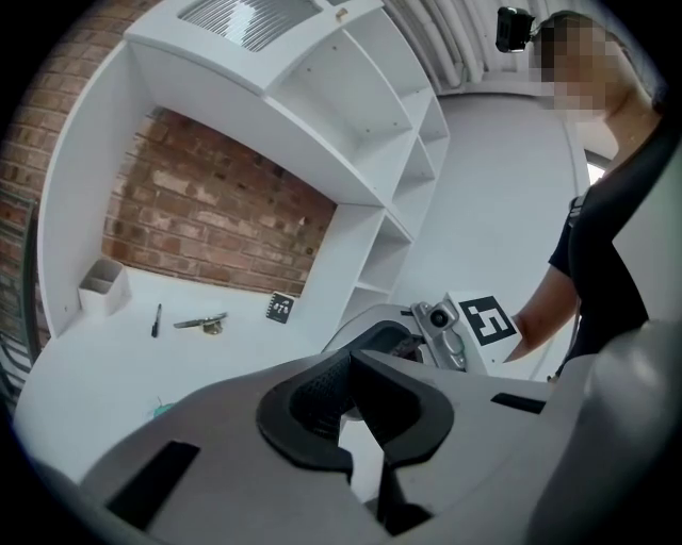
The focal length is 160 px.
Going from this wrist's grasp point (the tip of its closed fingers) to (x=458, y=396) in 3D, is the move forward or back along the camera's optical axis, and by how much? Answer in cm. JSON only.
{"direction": "back", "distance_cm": 7.0}

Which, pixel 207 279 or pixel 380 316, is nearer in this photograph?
pixel 380 316

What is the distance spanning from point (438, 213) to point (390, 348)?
90.0cm

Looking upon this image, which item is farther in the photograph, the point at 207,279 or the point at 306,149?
the point at 207,279

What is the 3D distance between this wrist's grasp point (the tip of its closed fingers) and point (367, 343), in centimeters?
2.6

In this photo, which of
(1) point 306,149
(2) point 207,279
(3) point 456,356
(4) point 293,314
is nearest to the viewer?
(3) point 456,356

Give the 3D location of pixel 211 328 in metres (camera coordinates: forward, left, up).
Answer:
(0.341, 0.355, -0.154)

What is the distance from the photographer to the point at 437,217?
80.7cm

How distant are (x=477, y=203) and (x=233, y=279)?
1.180 meters

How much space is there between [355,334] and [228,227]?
1.787 ft

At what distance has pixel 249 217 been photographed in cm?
49.0

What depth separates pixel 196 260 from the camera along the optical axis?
0.411 meters

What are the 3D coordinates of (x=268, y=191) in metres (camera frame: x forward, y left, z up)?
(0.497, 0.271, 0.278)

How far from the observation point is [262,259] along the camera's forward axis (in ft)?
1.885

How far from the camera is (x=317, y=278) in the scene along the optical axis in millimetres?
595

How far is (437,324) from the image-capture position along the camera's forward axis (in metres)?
0.141

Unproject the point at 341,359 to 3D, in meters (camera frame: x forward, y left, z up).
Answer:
(0.097, 0.003, -0.058)

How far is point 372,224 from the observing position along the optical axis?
0.482 meters

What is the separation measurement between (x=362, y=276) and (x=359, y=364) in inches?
27.59

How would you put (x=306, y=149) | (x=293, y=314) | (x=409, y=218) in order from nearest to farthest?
1. (x=306, y=149)
2. (x=293, y=314)
3. (x=409, y=218)

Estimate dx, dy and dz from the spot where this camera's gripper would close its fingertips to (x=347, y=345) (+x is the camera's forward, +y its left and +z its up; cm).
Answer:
(1.6, 0.6, -0.9)

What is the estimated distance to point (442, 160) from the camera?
63.7 centimetres

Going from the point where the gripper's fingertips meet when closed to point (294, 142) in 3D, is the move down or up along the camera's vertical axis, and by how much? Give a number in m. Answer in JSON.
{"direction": "up", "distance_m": 0.329}

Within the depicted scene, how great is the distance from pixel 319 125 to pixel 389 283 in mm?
683

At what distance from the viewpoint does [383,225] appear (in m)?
0.596

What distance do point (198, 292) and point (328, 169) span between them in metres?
0.506

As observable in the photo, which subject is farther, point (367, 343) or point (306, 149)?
point (306, 149)
